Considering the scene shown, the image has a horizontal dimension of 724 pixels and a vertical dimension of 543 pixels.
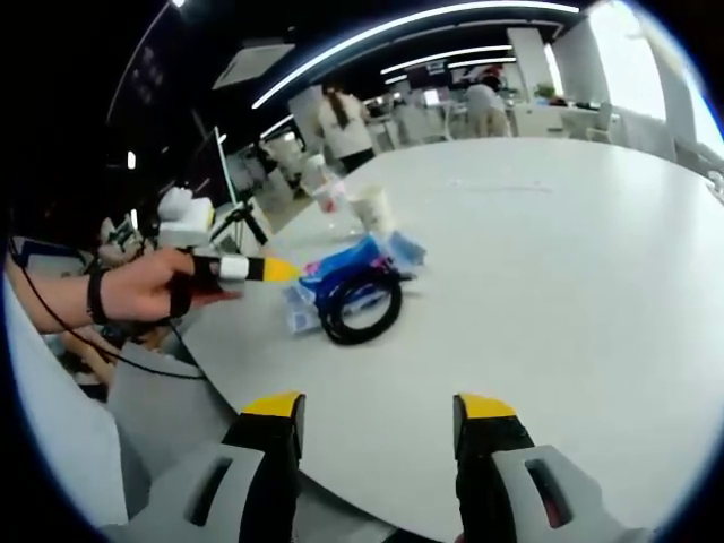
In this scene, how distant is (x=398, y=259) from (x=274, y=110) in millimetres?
5325

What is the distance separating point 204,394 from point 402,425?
12.54 inches

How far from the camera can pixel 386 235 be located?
428mm

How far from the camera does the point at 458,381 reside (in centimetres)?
19.2

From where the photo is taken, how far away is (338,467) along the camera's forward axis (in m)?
0.164

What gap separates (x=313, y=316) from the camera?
1.035 ft

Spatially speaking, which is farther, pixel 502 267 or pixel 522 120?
pixel 522 120

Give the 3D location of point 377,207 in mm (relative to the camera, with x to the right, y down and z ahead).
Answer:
(8, -127, 396)

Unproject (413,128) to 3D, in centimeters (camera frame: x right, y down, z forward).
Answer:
(62.6, -236.9, 311.1)

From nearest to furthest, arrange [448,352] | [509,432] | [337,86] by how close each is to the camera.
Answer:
1. [509,432]
2. [448,352]
3. [337,86]

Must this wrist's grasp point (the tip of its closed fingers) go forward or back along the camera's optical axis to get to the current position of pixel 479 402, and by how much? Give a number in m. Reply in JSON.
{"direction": "back", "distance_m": 0.038}

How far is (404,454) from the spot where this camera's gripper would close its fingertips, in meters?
0.093

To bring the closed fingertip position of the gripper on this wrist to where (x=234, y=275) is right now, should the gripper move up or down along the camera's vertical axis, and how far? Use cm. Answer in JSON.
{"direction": "up", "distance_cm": 6.2}

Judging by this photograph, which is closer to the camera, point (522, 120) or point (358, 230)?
point (358, 230)

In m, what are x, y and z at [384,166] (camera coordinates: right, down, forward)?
(0.044, -0.449, 0.858)

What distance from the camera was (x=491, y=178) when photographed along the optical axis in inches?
18.92

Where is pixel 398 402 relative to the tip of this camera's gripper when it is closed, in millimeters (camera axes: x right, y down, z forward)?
(12, 54, 71)

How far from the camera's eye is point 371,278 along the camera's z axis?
0.310m

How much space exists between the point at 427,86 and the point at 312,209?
303.8cm

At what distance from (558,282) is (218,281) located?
15.35 inches

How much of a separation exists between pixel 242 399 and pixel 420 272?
0.299m

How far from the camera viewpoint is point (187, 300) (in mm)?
223

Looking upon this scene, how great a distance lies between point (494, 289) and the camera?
254 mm

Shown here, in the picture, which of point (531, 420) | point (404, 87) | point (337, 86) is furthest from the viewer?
point (404, 87)

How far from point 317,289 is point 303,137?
194.38 inches

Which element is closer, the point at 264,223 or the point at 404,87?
the point at 264,223

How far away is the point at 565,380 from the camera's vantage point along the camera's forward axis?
5.72 inches
